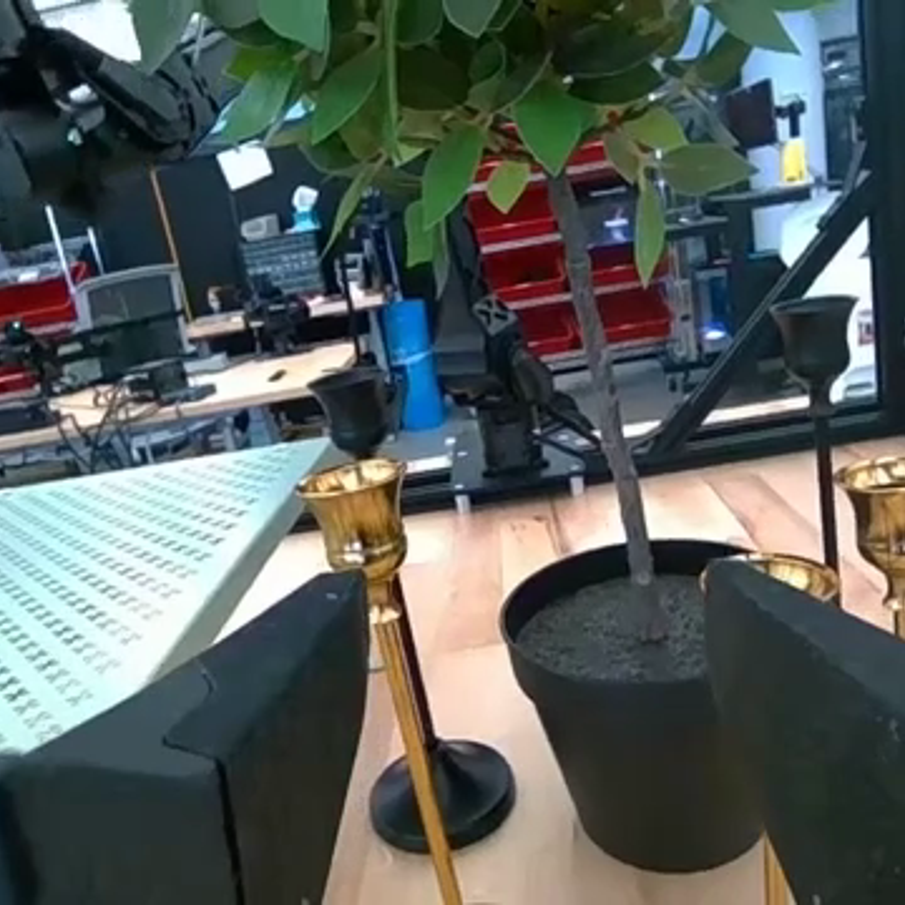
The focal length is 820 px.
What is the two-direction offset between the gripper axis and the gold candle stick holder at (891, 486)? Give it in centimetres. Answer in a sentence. To center the gold candle stick holder at (891, 486) on the tool axis, the gripper moves 11.6 centimetres right and 3.5 centimetres down.
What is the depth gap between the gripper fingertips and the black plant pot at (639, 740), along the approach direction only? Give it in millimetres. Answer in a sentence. In the pointing direction, the distance still to close between the jaws and the black plant pot at (639, 740) is 139 millimetres.
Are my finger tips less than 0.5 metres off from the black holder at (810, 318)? yes
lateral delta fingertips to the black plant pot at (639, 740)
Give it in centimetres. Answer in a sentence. The left-right offset of the black plant pot at (639, 740) with respect to the end effector is 4.9 centimetres right.
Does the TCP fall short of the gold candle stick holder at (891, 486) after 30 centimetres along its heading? no
